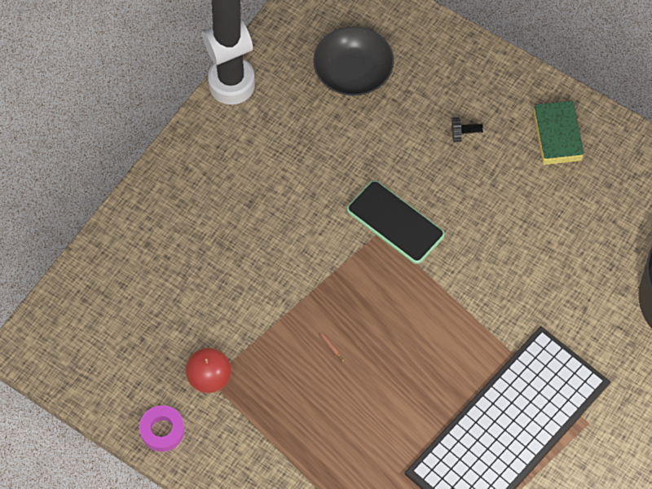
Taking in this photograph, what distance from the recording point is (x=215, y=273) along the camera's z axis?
268.8cm

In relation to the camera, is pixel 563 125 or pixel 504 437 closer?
pixel 504 437

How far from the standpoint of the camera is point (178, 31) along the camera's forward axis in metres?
3.592

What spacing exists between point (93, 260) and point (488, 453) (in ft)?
2.149

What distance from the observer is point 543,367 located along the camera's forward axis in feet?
8.528

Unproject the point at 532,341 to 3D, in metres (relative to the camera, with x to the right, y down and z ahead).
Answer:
(0.299, 0.141, 2.619)

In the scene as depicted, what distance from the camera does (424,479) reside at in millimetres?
2530

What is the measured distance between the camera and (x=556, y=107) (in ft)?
9.110

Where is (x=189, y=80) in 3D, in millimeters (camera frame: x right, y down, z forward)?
(-268, -322, 3543)

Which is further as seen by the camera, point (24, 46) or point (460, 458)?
point (24, 46)

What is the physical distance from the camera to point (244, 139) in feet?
9.137

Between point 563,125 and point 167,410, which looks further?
point 563,125

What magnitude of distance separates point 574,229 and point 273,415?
0.538m

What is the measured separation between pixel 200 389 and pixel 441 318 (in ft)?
1.216

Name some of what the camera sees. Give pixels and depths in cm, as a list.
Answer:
- keyboard [512, 420]: 256.7 cm

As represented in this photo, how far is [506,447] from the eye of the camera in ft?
8.365

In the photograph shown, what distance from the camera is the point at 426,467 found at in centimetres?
253.5

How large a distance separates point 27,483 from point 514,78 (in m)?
1.128
